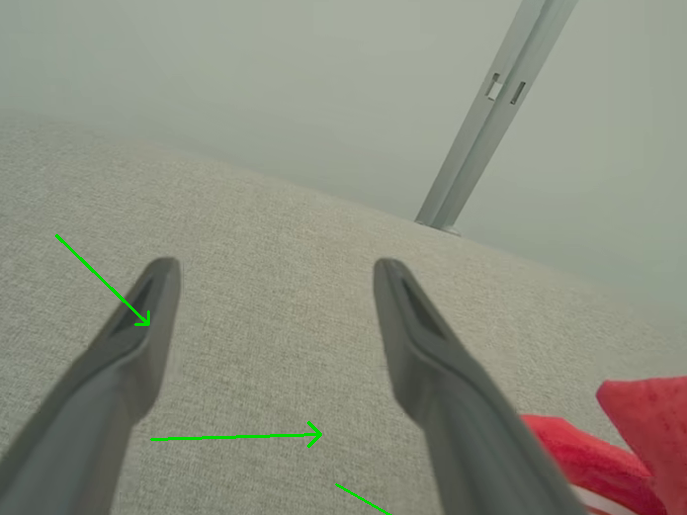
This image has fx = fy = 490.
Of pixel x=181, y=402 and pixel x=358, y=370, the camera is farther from pixel x=358, y=370.
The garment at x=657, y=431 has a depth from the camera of 20.1 cm.
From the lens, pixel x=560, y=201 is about 87.4 cm away.
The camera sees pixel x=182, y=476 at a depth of 19.8 cm.
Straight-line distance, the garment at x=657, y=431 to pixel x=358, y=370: 13.9 cm.
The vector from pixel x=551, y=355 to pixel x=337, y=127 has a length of 52.1 cm.
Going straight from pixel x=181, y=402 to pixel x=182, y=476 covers 3.7 cm.
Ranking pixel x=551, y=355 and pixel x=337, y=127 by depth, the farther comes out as pixel x=337, y=127.
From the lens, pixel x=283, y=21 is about 69.4 cm away.
